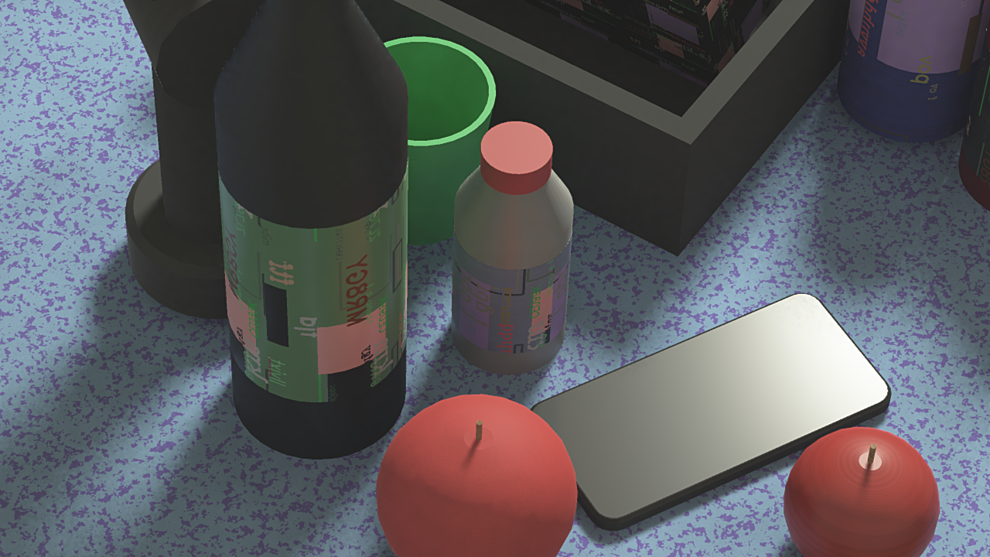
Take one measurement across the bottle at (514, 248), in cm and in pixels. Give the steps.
Real size ≈ 5.0 cm
Opposite edges: (453, 246), (570, 250)
Size in the image = √((570 - 453)² + (250 - 246)²) = 117 px
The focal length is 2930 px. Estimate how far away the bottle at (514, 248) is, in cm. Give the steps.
Distance from the camera = focal length × real size / size in the image = 2930 × 5.0 / 117 = 125.2 cm
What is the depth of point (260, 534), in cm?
123.8
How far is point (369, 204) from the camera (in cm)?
115.1
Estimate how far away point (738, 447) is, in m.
1.264
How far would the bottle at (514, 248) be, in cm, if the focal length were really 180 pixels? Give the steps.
Distance from the camera = focal length × real size / size in the image = 180 × 5.0 / 117 = 7.7 cm
